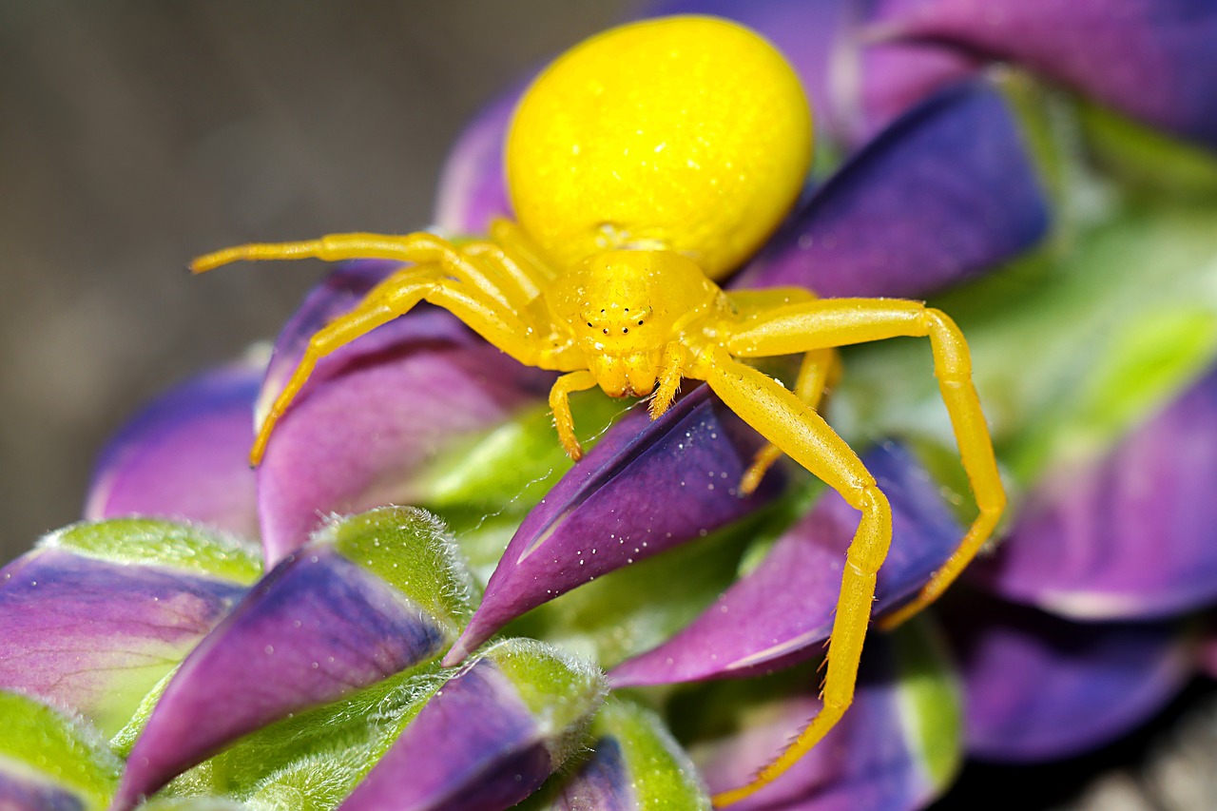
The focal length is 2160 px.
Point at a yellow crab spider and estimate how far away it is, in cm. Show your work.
Position in the image: (648, 291)
Opposite edges: (509, 133), (965, 559)
Span in the image = √((965 − 509)² + (559 − 133)²) = 624 px
Actual span ≈ 1.3 cm
Depth = focal length × actual span / span in the image = 2160 × 1.3 / 624 = 4.5 cm
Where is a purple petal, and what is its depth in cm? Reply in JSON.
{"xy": [807, 584], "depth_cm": 4.2}
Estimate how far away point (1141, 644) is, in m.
0.05
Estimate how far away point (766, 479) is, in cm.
4.3
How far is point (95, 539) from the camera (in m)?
0.04
